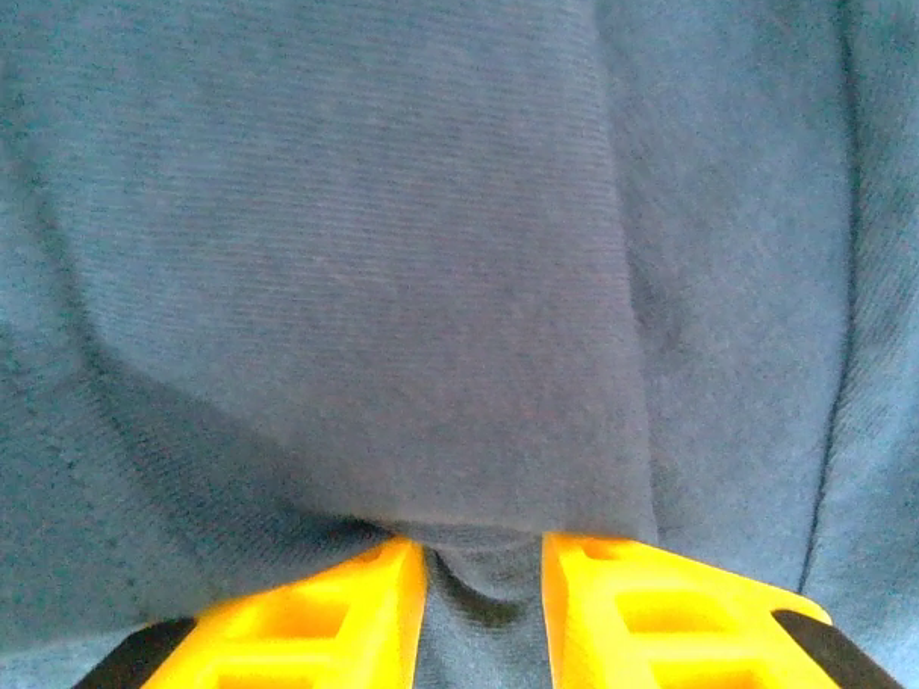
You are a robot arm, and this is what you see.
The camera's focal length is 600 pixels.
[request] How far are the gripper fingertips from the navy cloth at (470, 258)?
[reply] 0.050 m.
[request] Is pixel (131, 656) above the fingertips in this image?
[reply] No.
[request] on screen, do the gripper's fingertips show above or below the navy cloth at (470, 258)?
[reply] Below.
